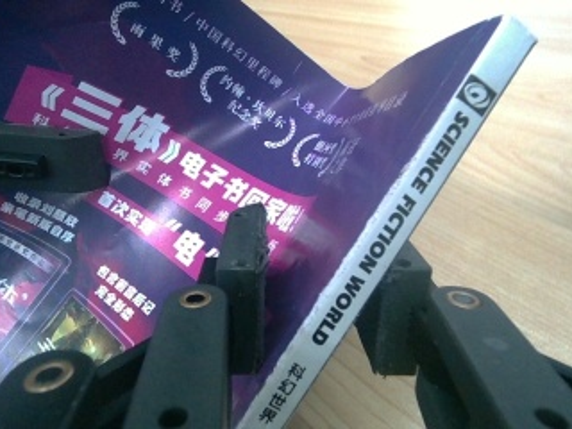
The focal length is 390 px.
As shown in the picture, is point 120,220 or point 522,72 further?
point 522,72

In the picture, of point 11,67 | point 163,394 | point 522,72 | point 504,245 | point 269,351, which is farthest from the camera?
point 522,72

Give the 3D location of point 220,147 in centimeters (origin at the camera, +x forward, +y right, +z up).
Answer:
(15.1, -2.6, 2.6)

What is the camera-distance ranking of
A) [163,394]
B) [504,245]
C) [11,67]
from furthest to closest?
[504,245]
[11,67]
[163,394]

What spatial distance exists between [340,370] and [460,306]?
91mm

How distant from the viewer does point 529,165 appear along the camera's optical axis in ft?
0.648

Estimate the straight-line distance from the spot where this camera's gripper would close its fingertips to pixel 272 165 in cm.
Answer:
4.6

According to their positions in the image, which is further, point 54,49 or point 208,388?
point 54,49

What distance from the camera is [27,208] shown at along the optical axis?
14.4cm

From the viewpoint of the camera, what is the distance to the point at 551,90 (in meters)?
0.227

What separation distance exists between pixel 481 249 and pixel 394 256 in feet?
0.422

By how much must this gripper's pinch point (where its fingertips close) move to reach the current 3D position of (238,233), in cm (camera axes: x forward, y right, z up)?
(-2.8, -1.5, 0.2)

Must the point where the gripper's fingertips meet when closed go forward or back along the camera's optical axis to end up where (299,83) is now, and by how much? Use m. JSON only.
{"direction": "forward", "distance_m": 0.041}

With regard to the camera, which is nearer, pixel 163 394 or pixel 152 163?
pixel 163 394

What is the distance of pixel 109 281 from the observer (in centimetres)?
14.0

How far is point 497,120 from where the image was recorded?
0.222 meters

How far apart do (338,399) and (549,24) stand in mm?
282

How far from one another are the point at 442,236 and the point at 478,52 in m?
0.132

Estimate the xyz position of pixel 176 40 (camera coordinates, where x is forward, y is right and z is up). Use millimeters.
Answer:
(146, -42, 66)

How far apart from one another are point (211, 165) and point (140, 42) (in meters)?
0.053

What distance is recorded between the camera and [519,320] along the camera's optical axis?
0.498ft

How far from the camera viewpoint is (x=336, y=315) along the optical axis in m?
0.066

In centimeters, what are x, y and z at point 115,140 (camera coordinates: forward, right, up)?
(14.8, -6.6, 2.9)

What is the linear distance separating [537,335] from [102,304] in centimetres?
16.1

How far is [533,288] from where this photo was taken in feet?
0.519

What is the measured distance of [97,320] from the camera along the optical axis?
13.7 centimetres

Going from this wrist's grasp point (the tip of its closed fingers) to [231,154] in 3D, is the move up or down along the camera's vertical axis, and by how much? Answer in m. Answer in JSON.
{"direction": "up", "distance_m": 0.030}
